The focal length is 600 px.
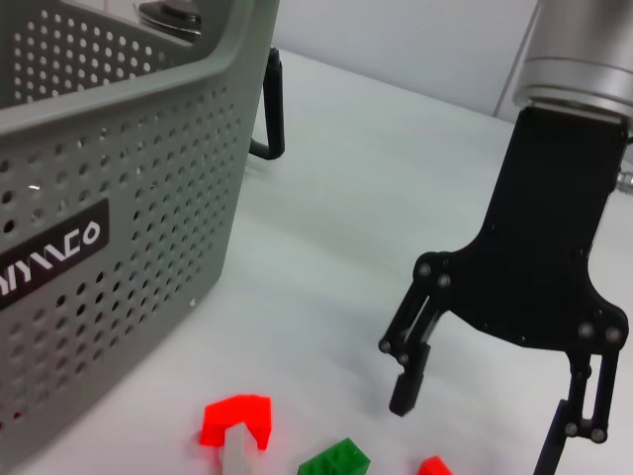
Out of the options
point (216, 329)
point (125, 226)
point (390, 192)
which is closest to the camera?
point (125, 226)

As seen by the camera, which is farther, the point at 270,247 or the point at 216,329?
the point at 270,247

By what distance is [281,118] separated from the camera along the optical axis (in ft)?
1.666

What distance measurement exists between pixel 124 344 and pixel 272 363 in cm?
8.9

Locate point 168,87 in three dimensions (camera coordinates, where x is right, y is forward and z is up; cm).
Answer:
(-5.1, 22.0, 5.6)

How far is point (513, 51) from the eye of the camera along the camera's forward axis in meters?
0.822

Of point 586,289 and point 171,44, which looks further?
point 171,44

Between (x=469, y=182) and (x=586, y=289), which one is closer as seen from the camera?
(x=586, y=289)

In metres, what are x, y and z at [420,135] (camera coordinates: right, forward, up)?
(0.134, 0.731, 0.129)

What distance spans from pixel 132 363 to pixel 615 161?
0.234 m

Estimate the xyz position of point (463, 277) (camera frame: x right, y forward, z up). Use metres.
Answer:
(0.069, 0.271, -0.016)

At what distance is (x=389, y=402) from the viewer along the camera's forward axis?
332 mm

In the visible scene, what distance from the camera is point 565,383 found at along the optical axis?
38.0 cm

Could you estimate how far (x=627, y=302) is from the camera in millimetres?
489

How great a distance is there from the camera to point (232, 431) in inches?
10.82

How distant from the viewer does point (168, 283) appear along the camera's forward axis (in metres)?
0.300

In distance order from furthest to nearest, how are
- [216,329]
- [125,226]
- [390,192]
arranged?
1. [390,192]
2. [216,329]
3. [125,226]

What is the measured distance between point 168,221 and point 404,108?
59.0 centimetres

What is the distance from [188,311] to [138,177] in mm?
121

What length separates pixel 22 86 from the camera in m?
0.420

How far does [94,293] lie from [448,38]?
0.728 meters

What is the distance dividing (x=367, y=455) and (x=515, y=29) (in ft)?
2.259

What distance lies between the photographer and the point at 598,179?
0.239m
